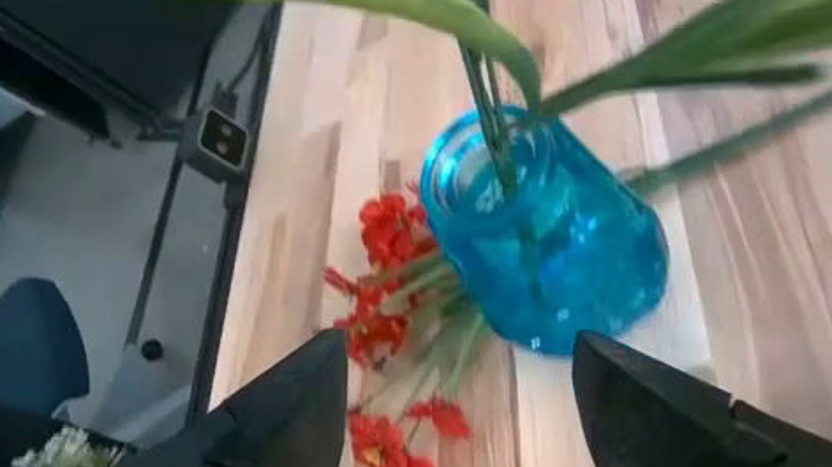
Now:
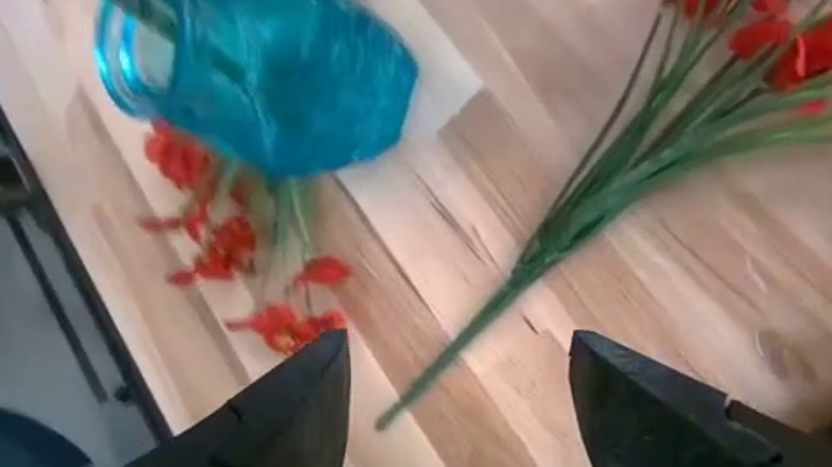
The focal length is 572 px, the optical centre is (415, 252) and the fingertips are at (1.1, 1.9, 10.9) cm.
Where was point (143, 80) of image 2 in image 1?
[455, 191]
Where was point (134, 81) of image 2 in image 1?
[446, 189]
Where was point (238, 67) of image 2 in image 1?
[532, 239]
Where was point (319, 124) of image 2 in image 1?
[565, 317]
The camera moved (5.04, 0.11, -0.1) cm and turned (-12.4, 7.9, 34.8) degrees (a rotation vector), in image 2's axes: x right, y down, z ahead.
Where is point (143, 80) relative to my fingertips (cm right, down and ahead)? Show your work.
Match in image 1: (455, 191)
Lens distortion: small
Corrected for the turn = (455, 191) rotated by (12.4, -7.9, -34.8) degrees = (298, 79)
Disparity in x = 298 − 143 = 155 px
Pixels from centre = 298 − 415 = -117 px
Depth = (focal length × move right − pixels from centre × move ahead) / disparity = (572 × 5.04 − (-117) × (-0.1)) / 155 = (2882.88 − 11.7) / 155 = 2871.18 / 155 = 18.5 cm
Right of the camera = (x − centre x) × depth / focal length = (143 − 415) × 18.5 / 572 = -8.8 cm
Down from the camera = (y − centre y) × depth / focal length = (80 − 252) × 18.5 / 572 = -5.6 cm
Offset = (right, down, depth) − fingertips = (-8.8, -5.6, 18.5) − (1.1, 1.9, 10.9) = (-9.9, -7.5, 7.6) cm
Is that point where the fingertips would close? no
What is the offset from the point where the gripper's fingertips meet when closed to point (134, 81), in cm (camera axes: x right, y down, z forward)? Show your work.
Match in image 1: (446, 189)
Lens distortion: small
Corrected for the turn = (446, 189) rotated by (12.4, -7.9, -34.8) degrees = (289, 82)
Disparity in x = 289 − 134 = 155 px
Pixels from centre = 289 − 415 = -126 px
Depth = (focal length × move right − pixels from centre × move ahead) / disparity = (572 × 5.04 − (-126) × (-0.1)) / 155 = (2882.88 − 12.6) / 155 = 2870.28 / 155 = 18.5 cm
Right of the camera = (x − centre x) × depth / focal length = (134 − 415) × 18.5 / 572 = -9.1 cm
Down from the camera = (y − centre y) × depth / focal length = (81 − 252) × 18.5 / 572 = -5.5 cm
Offset = (right, down, depth) − fingertips = (-9.1, -5.5, 18.5) − (1.1, 1.9, 10.9) = (-10.2, -7.4, 7.6) cm
Is that point where the fingertips would close? no
